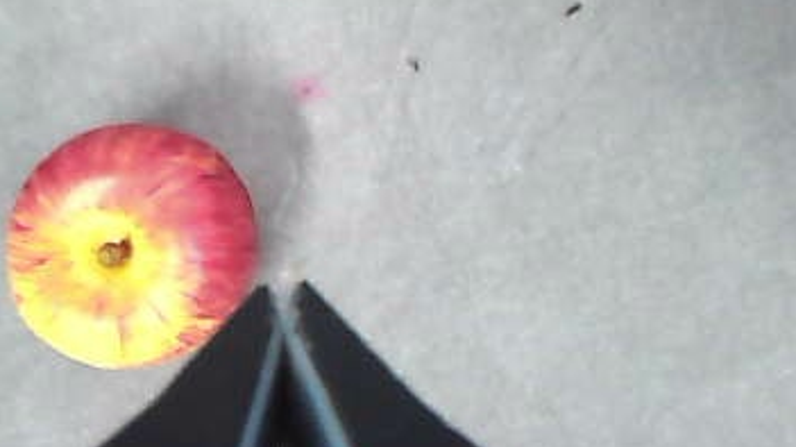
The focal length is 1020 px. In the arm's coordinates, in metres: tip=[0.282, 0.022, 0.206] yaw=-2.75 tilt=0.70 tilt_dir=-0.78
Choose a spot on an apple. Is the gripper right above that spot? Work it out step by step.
Apple: at (130, 246)
Going straight down, the gripper lands at: (483, 357)
Gap right in the picture ≈ -0.093 m
Gap up in the picture ≈ 0.030 m
Picture right, in the arm's axes = (cos(yaw), sin(yaw)) = (cos(-2.75), sin(-2.75)) = (-0.924, -0.382)
Picture up, in the arm's axes = (-sin(yaw), cos(yaw)) = (0.382, -0.924)
Move = gap right × picture right + gap up × picture up = -0.093 × (-0.924, -0.382) + 0.030 × (0.382, -0.924) = (0.097, 0.008) m
Goal = tip + move = (0.282, 0.022) + (0.097, 0.008) = (0.379, 0.030) m
Distance to move = √(0.097² + 0.008²) = 0.097 m
Lined up (within 0.02 m)? 0.097 ≥ 0.02, so no
